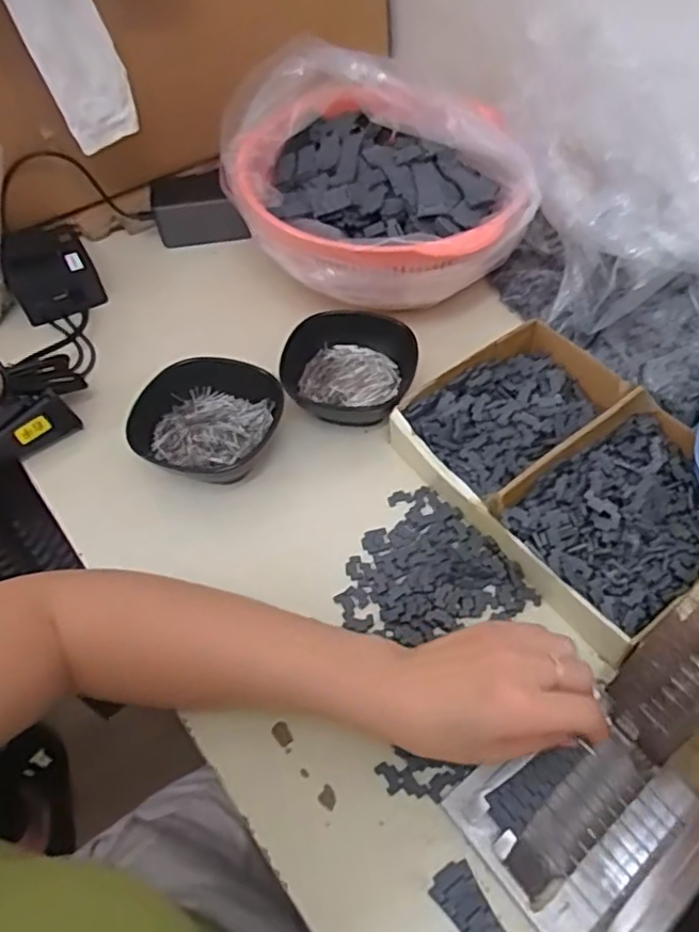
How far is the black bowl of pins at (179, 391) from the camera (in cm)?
52.5
